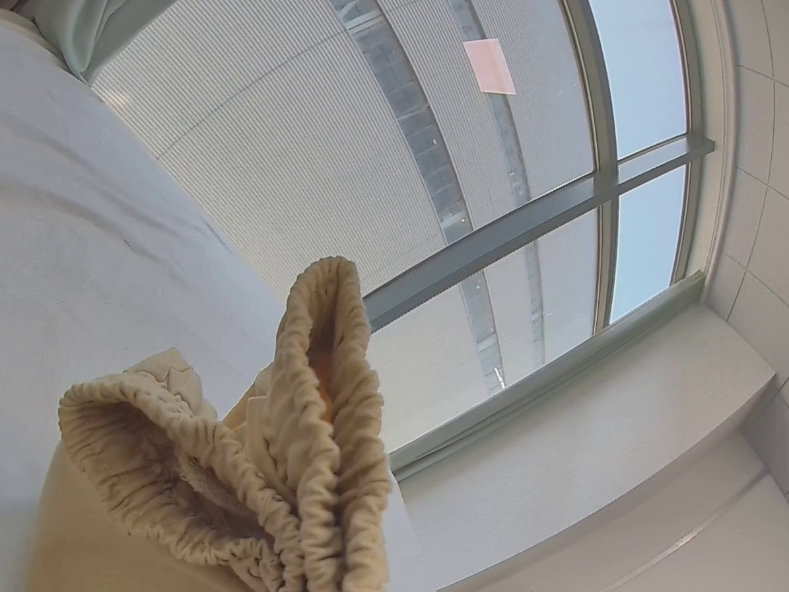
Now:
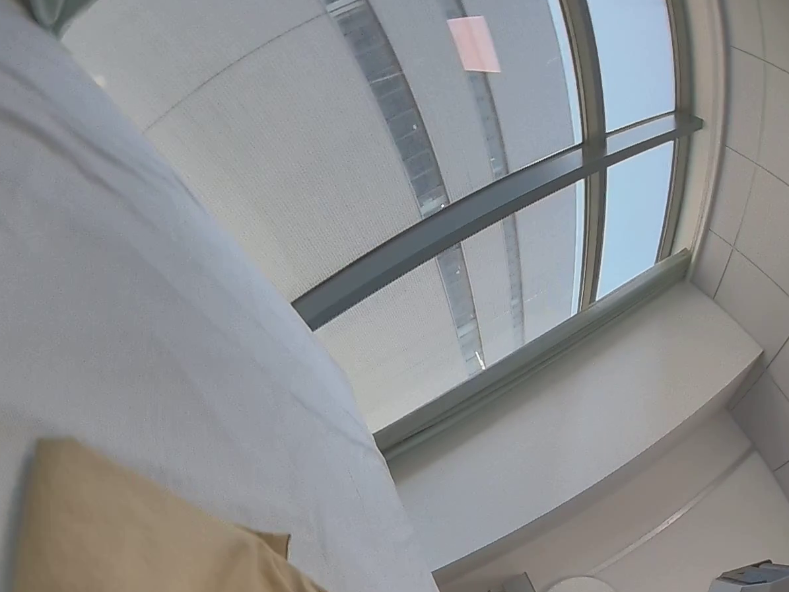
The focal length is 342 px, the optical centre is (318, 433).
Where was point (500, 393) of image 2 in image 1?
[516, 414]
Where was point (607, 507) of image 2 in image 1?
[618, 528]
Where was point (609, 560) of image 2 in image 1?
[619, 581]
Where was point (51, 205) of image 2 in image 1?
[111, 284]
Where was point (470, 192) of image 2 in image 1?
[493, 216]
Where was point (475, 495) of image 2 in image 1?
[487, 513]
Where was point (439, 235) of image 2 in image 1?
[465, 261]
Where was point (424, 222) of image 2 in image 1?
[450, 247]
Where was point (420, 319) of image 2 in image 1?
[438, 342]
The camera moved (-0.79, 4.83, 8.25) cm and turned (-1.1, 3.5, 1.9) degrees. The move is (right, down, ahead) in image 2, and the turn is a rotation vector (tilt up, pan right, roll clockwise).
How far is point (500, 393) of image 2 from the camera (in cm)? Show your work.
Match in image 1: (516, 414)
Lens distortion: too large to triangulate
Depth: about 187.8 cm
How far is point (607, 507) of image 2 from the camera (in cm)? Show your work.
Match in image 1: (618, 528)
Lens distortion: too large to triangulate
Depth: about 190.2 cm
